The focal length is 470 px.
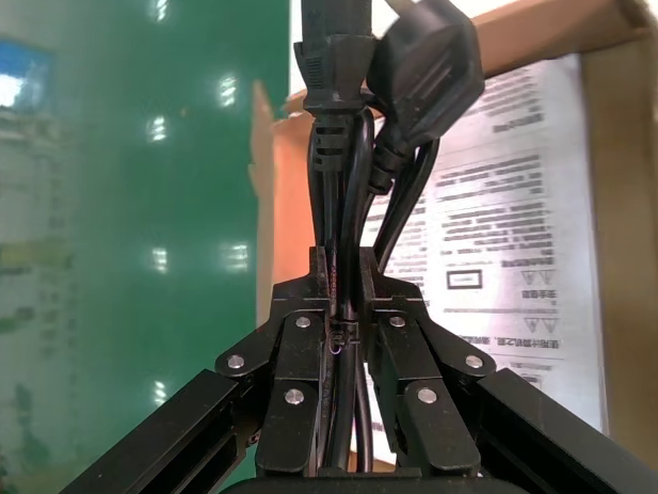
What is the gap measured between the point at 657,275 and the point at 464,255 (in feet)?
0.270

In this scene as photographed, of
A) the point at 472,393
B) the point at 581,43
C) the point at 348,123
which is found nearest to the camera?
the point at 472,393

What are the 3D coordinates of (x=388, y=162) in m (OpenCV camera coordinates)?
(0.019, -0.027, 0.148)

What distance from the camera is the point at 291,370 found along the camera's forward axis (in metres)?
0.101

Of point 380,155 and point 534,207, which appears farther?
point 534,207

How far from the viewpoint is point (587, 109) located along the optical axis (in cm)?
20.3

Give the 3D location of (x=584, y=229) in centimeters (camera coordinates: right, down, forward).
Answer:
(11.1, -0.7, 20.3)

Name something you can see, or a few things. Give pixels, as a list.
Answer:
- floppy cable [339, 152]

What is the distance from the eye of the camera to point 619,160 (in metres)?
0.194

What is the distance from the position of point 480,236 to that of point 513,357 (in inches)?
2.40

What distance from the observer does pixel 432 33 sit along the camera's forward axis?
0.129m

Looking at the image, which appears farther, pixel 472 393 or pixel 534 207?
pixel 534 207

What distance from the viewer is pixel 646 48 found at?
189 mm

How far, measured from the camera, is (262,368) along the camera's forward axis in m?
0.106

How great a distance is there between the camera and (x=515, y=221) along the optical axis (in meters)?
0.223

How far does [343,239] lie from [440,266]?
0.368 feet

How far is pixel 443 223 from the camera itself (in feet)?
0.817

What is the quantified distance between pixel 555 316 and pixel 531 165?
0.230 feet
